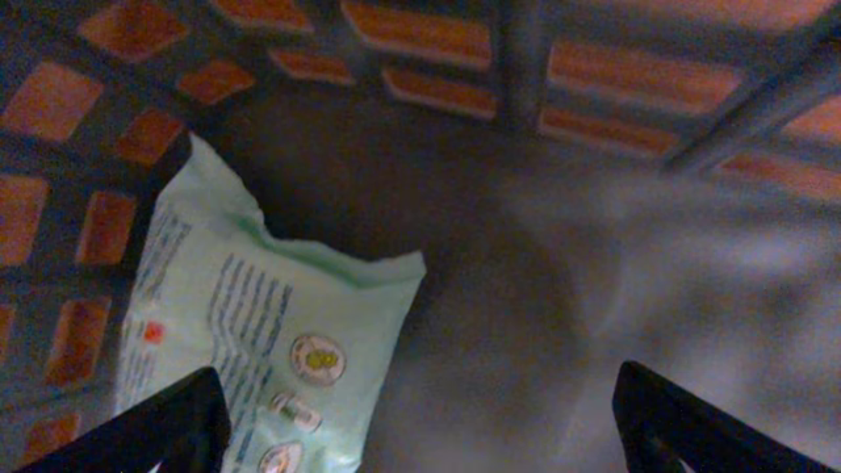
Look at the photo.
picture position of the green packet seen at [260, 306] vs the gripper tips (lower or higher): higher
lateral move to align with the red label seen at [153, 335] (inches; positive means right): -2.7
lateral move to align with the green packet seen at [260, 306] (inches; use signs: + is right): -1.5
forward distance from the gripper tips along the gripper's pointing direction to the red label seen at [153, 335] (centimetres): 1.6
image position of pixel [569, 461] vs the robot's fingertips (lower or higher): lower
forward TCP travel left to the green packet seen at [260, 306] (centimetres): 1.2
